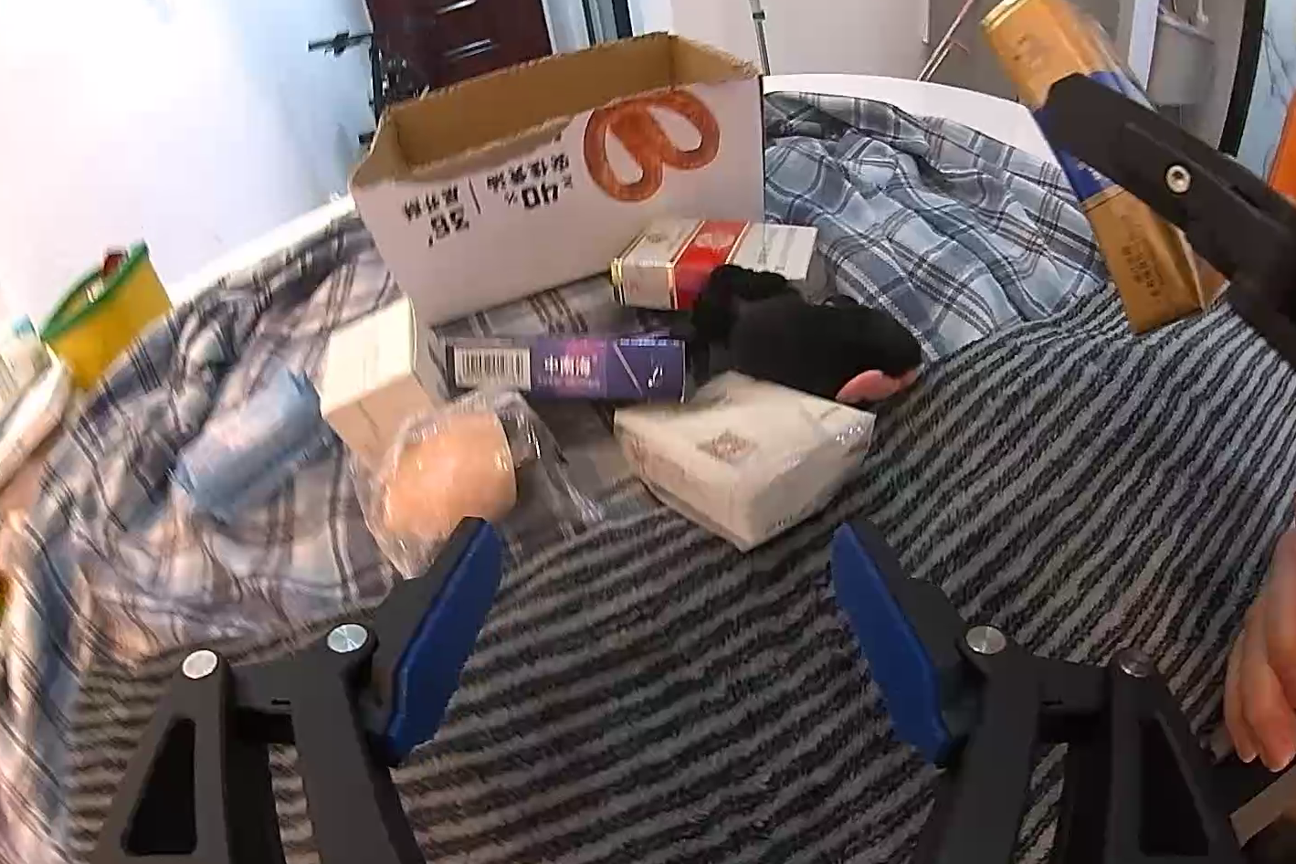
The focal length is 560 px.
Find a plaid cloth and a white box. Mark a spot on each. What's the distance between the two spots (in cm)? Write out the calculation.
Plaid cloth: at (939, 224), depth ≈ 28.1 cm
White box: at (756, 455), depth ≈ 15.0 cm
Gap across the image ≈ 16.7 cm
Depth gap = 28.1 − 15.0 = 13.1 cm
Total distance = √(gap across the image² + depth gap²) = √(16.7² + 13.1²) = 21.2 cm
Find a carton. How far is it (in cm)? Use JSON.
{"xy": [497, 187], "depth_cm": 25.5}
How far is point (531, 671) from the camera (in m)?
0.132
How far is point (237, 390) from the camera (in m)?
0.281
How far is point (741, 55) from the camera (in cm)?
145.5
